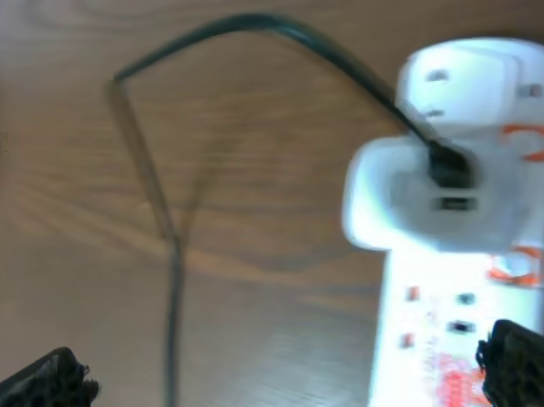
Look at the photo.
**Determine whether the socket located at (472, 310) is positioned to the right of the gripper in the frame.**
yes

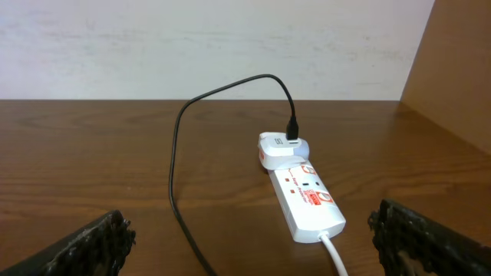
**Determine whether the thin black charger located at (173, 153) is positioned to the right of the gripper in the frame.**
no

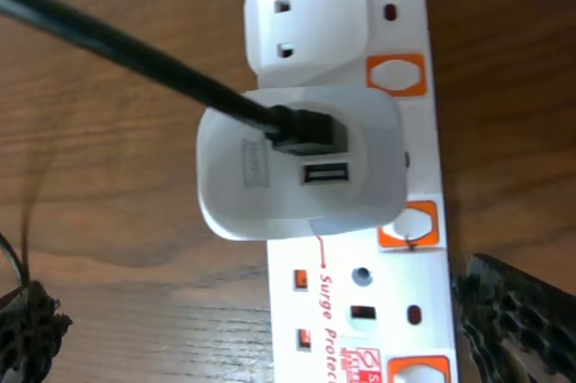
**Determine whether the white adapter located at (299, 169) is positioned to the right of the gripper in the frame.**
yes

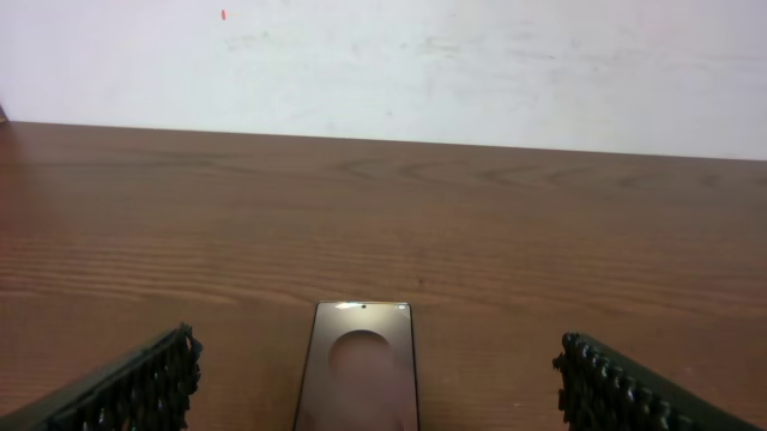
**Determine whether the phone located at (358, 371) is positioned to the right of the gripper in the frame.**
no

